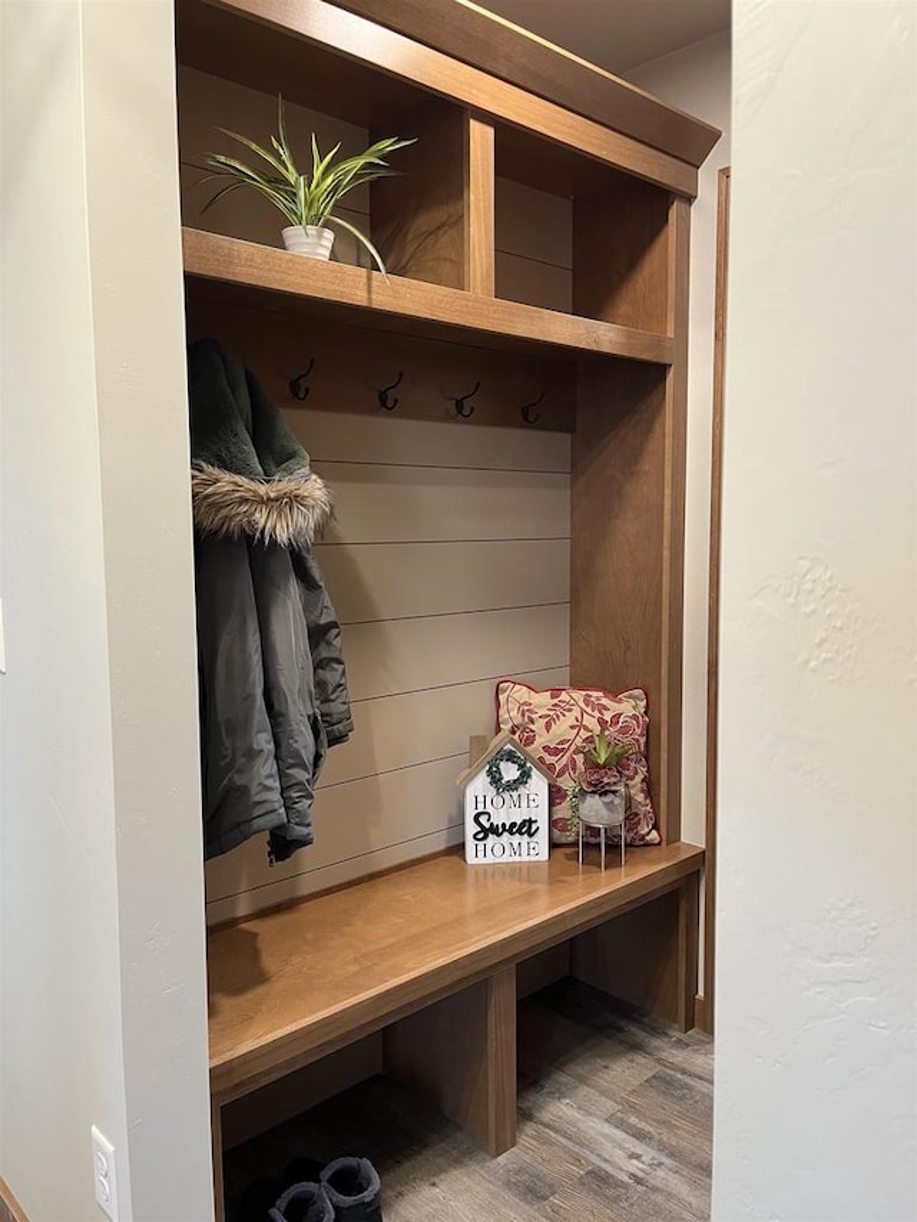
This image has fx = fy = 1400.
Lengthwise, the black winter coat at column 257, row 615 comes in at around 0.94 metres.
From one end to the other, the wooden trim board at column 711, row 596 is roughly 2.03 metres.
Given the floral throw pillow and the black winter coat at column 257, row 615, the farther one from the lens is the floral throw pillow.
